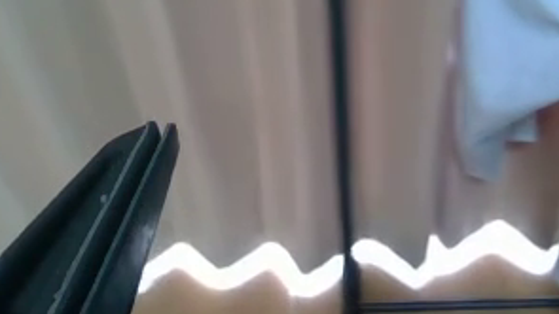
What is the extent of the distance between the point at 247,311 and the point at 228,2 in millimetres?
620

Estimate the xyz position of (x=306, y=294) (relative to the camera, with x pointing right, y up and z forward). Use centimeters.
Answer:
(5.0, -27.7, 125.1)

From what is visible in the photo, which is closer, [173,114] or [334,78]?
[334,78]

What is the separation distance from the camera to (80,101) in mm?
1090

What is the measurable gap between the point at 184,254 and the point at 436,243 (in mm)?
531

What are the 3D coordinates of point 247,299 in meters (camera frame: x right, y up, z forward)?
(-0.068, -0.290, 1.266)

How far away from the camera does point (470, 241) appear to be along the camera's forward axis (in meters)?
1.25

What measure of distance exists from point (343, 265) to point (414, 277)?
324mm

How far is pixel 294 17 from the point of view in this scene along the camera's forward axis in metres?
0.90

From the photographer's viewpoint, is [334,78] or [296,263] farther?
[296,263]

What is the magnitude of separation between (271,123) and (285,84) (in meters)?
0.11

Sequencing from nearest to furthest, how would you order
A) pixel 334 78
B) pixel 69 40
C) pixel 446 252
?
pixel 334 78
pixel 69 40
pixel 446 252

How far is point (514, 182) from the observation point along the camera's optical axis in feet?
3.71

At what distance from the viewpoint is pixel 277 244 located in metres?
1.31

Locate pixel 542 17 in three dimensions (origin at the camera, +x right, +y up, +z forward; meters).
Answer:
(0.311, 0.167, 0.711)

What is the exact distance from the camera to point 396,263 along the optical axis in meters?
1.25

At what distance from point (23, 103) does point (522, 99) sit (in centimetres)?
81.1

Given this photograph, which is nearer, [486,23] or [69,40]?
[486,23]

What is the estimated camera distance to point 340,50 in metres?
0.70

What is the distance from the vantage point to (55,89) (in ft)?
3.52

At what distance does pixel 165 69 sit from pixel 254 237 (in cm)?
43.8

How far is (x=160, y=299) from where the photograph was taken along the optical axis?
1300 millimetres

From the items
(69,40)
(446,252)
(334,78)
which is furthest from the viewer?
(446,252)
